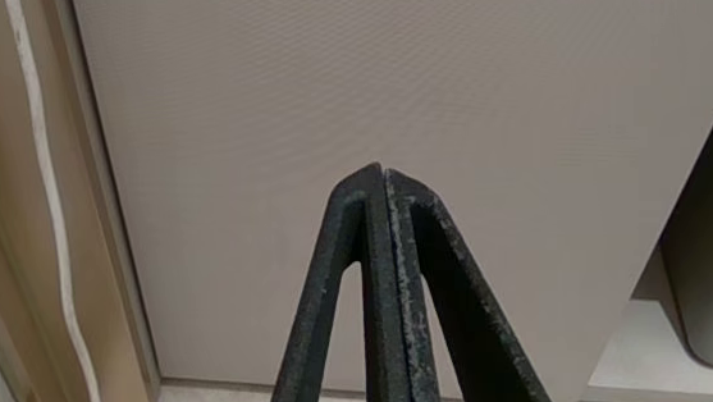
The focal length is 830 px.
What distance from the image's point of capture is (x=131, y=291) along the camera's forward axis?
71.7cm

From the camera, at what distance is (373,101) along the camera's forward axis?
22.20 inches

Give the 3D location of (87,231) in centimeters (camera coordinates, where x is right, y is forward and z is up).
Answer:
(-20.5, 61.5, -2.3)

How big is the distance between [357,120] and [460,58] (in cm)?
8.6

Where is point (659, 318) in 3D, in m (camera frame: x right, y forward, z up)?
(0.318, 0.900, -0.125)

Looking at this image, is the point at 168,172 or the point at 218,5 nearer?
the point at 218,5

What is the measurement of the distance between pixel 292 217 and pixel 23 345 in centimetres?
24.2

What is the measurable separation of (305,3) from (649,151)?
0.847 feet

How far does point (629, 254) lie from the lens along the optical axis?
0.666m

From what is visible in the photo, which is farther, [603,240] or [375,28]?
[603,240]

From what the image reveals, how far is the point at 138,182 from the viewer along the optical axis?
635mm

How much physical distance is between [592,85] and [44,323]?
47.3 centimetres

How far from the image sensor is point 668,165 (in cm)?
59.3

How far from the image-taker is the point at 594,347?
0.761 metres

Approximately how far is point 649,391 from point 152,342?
498 millimetres

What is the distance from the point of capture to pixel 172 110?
578 mm

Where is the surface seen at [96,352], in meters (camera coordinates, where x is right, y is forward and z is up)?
(-0.235, 0.727, -0.136)

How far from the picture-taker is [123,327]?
70.9 centimetres

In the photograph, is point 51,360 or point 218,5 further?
point 51,360

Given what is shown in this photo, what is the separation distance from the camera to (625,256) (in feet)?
2.184

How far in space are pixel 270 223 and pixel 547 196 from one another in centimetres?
21.3
